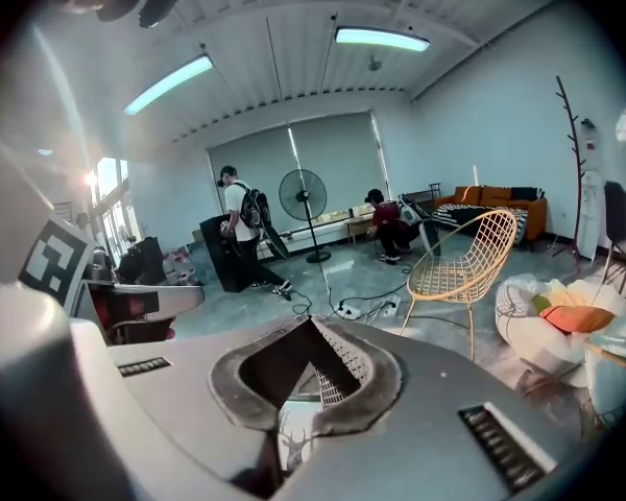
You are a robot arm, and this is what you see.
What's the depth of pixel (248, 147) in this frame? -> Roughly 267.9 centimetres from the viewpoint.
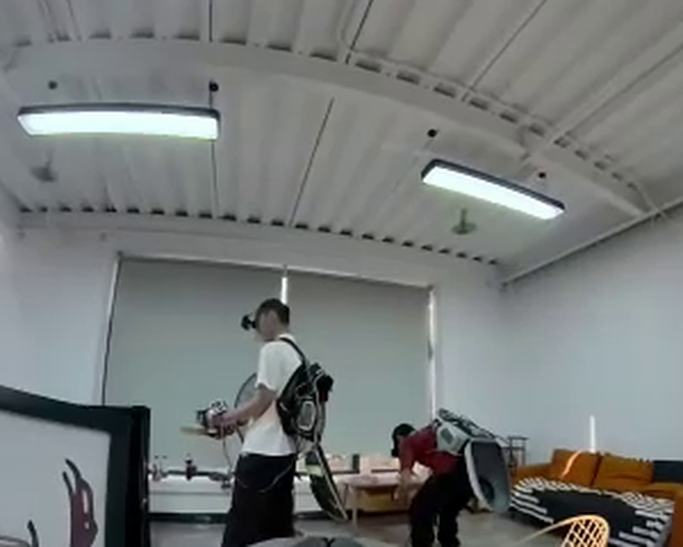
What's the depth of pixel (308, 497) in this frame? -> Roughly 276.5 centimetres from the viewpoint.
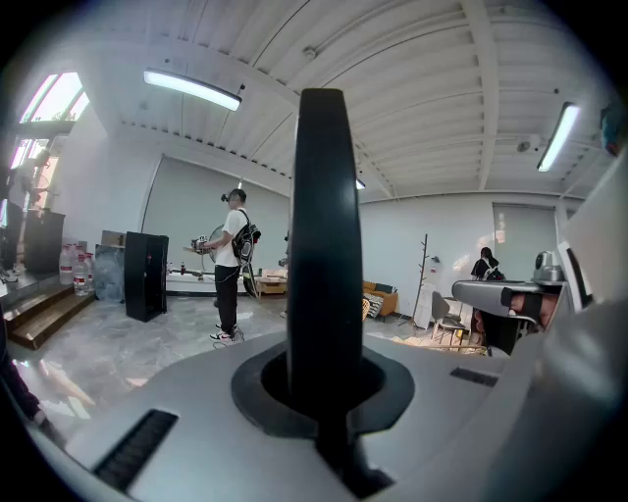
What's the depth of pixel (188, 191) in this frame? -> Roughly 227.2 centimetres from the viewpoint.
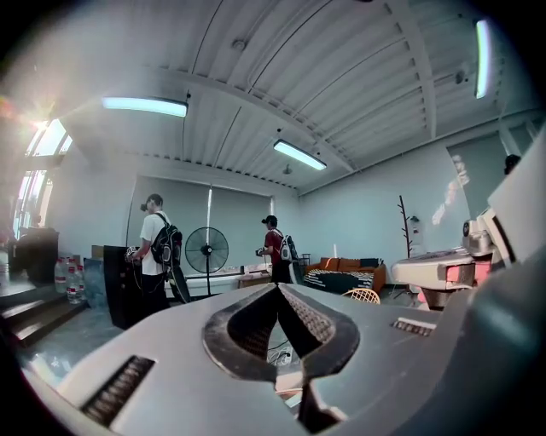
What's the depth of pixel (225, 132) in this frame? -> Roughly 185.0 centimetres from the viewpoint.
